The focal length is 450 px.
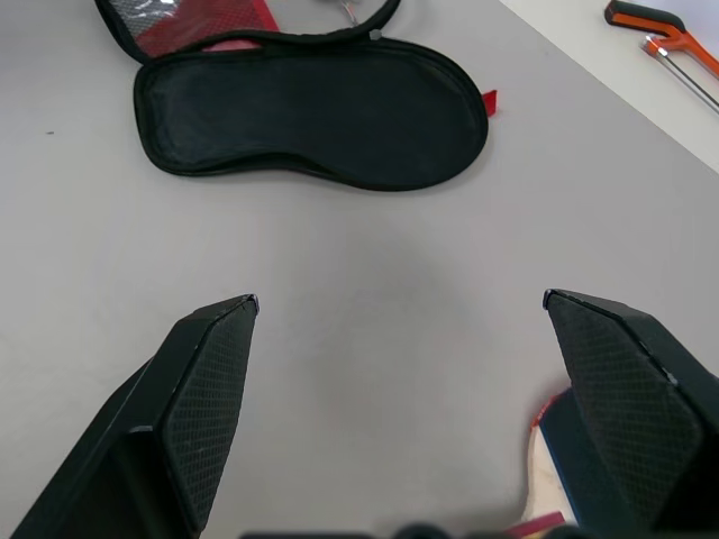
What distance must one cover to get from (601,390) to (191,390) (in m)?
0.07

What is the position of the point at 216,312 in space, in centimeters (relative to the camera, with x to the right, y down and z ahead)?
(-2.7, 0.9, 8.7)

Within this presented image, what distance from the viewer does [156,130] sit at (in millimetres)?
304

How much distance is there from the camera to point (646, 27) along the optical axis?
61.4cm

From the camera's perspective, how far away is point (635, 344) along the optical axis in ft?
0.24

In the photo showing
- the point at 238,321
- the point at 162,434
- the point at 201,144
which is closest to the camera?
the point at 162,434

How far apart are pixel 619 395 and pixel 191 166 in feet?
0.92

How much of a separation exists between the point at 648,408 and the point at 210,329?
7.2cm

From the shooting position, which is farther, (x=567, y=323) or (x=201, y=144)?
(x=201, y=144)

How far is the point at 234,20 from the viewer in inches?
14.97

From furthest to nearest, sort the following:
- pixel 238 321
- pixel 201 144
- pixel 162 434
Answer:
pixel 201 144 → pixel 238 321 → pixel 162 434

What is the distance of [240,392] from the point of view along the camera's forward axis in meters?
0.09

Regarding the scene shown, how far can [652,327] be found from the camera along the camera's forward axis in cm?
7.6

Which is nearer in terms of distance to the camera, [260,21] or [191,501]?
[191,501]

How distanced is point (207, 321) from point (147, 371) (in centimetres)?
1.5

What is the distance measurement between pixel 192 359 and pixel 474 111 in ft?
1.20

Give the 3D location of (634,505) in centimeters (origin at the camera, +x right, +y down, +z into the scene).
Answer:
(4.5, 3.8, 7.1)

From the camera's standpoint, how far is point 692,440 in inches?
2.36

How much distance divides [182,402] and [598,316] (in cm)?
7.5

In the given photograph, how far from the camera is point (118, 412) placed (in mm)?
62

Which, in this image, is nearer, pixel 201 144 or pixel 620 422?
pixel 620 422

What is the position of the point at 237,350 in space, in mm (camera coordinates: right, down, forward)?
(-23, 17, 91)

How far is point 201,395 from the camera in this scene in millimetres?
71
